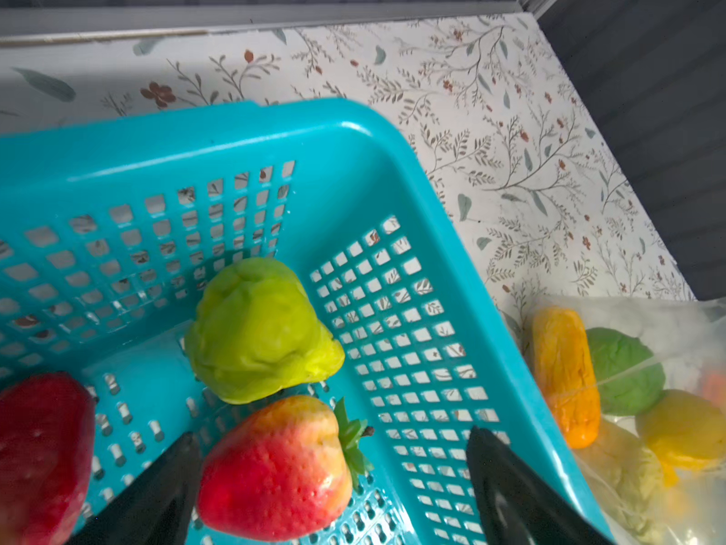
camera to point (261, 211) distance pls
A) 0.139 meters B) 0.073 meters
A
Taking the strawberry at (275, 472) as the closer one, how much farther is point (679, 231)?
A) 0.441 meters B) 0.269 meters
A
For the log: distance between point (6, 349) and the strawberry at (275, 472)?
A) 0.225 meters B) 0.116 meters
B
Can you tell me whether point (270, 46) or point (6, 349) is closer to the camera?
A) point (270, 46) B) point (6, 349)
B
Quick one: depth of point (594, 366)?
A) 0.520 meters B) 0.273 meters C) 0.143 meters D) 0.992 meters
B
How far does the camera sit from point (2, 483)?
A) 0.036 meters B) 0.147 meters C) 0.057 meters D) 0.092 meters
D
Point (153, 131) is how far from the camera?
A) 0.047 meters B) 0.158 meters C) 0.026 meters D) 0.086 meters
D
